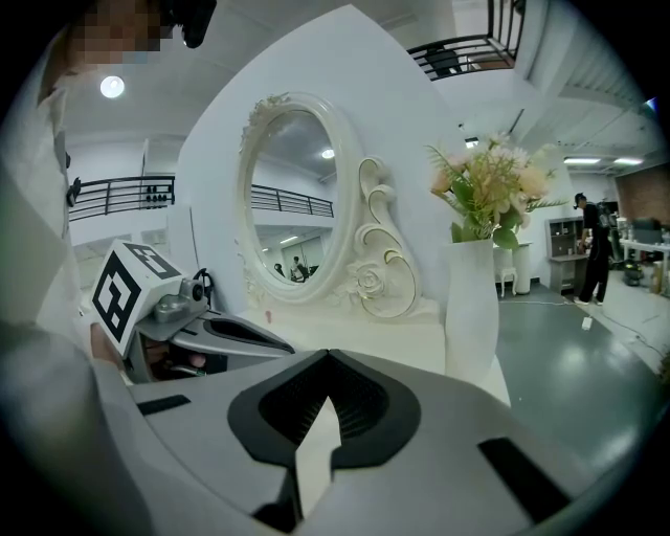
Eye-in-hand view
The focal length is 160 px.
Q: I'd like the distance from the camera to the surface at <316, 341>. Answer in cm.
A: Somewhere near 30.5 cm.
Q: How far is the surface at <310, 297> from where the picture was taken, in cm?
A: Maybe 40.8 cm.
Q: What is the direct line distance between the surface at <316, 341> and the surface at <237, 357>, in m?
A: Somewhere around 0.223 m.
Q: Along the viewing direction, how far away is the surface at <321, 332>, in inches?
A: Approximately 13.5 in.
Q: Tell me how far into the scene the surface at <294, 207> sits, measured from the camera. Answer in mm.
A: Looks like 464 mm.
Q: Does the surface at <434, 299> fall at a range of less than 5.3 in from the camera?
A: no
